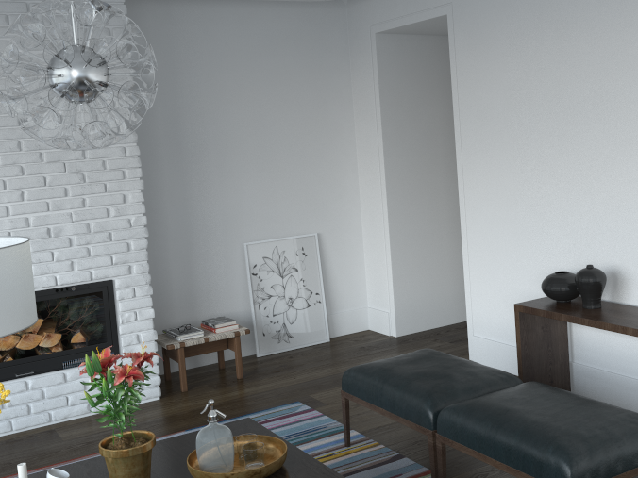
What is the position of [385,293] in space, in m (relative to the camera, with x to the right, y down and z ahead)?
(0.54, 0.45, 6.85)

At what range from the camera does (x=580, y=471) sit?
3044 mm

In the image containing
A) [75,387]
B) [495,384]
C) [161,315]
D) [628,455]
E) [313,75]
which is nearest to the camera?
[628,455]

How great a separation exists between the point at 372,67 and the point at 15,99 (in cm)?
408

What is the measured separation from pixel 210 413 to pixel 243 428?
0.54 metres

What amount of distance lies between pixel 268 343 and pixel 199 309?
61 cm

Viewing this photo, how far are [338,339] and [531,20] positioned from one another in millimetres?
3106

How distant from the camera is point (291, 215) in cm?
672

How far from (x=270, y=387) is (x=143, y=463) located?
254 centimetres

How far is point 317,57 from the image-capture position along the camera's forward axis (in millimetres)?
6727

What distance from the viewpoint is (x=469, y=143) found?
18.5 ft

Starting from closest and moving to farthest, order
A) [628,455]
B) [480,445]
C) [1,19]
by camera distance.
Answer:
1. [628,455]
2. [480,445]
3. [1,19]

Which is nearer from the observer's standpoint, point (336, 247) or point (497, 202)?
point (497, 202)

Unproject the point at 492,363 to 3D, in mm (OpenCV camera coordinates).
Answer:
(1184, 851, 5712)

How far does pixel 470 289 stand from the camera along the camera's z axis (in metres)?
5.85

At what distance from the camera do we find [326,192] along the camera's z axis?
6.85 metres

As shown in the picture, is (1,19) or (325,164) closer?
(1,19)

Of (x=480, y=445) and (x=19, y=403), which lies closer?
(x=480, y=445)

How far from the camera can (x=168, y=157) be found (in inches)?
245

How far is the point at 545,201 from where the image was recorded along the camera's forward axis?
5058mm

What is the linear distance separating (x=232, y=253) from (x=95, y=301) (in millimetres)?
1318

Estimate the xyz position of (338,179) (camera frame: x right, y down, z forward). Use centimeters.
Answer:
(16, -49, 690)

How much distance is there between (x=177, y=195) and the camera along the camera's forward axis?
20.6 ft
